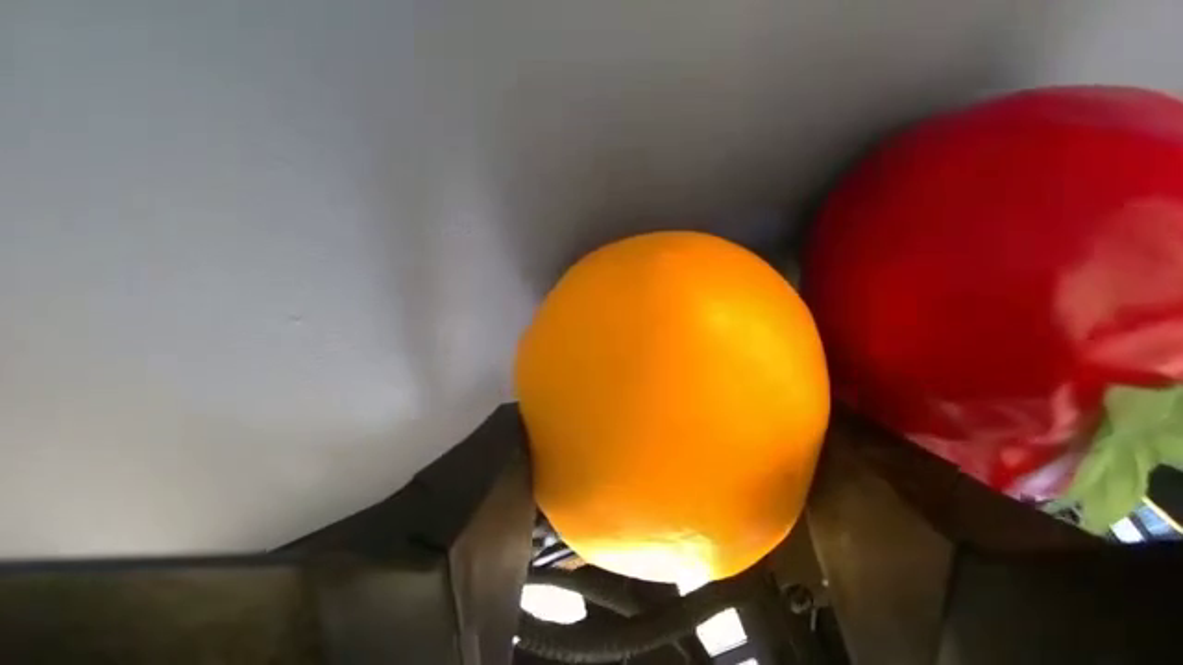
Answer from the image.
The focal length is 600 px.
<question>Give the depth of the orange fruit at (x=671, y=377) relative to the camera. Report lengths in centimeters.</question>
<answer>The camera is 8.2 centimeters from the orange fruit at (x=671, y=377).</answer>
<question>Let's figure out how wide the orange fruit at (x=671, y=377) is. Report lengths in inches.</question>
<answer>Somewhere near 1.8 inches.</answer>
